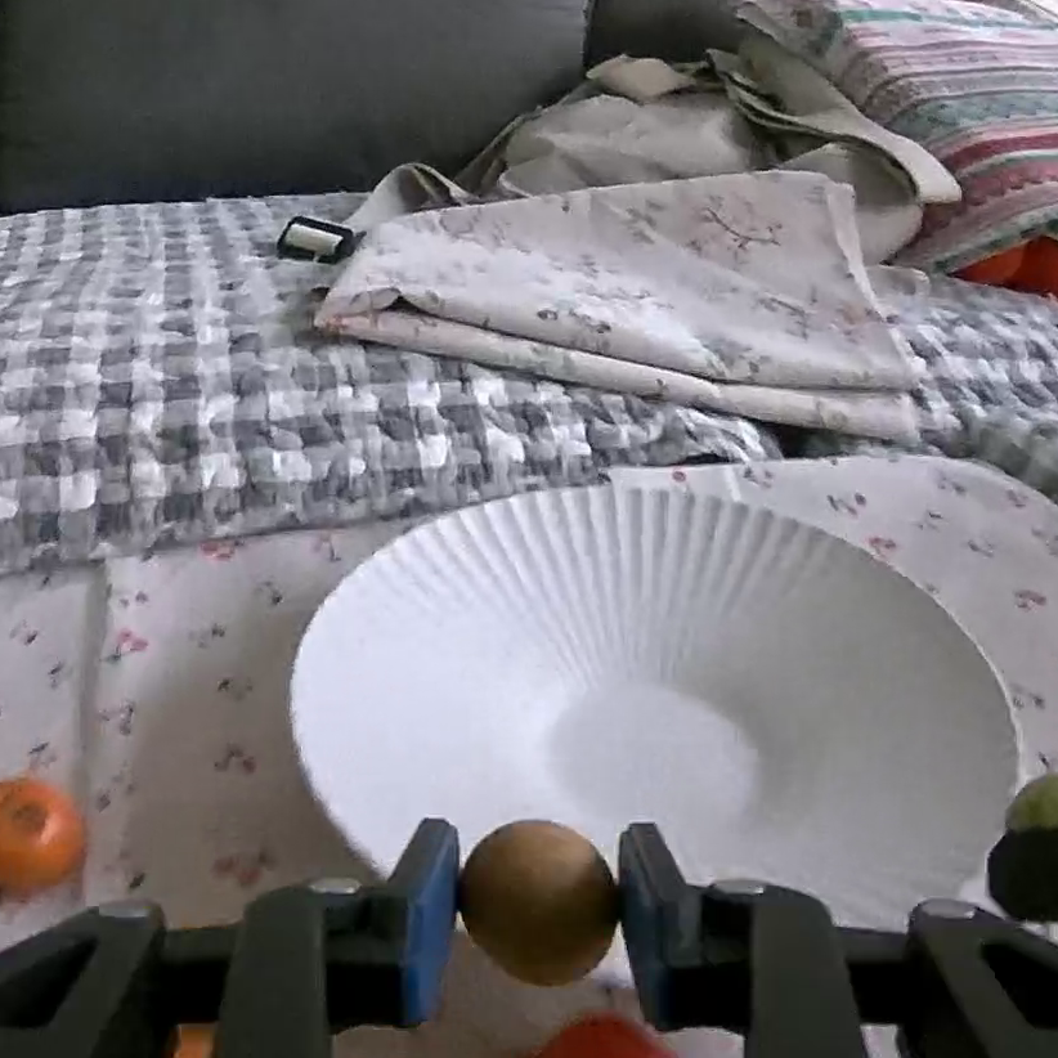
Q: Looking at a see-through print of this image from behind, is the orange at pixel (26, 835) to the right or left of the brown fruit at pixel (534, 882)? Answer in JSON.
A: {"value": "right"}
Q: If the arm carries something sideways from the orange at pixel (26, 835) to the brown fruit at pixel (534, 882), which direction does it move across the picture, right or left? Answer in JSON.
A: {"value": "right"}
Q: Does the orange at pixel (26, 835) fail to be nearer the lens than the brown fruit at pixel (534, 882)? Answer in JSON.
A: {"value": "yes"}
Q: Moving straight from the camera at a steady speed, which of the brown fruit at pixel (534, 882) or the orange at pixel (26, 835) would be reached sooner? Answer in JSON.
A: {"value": "the brown fruit"}
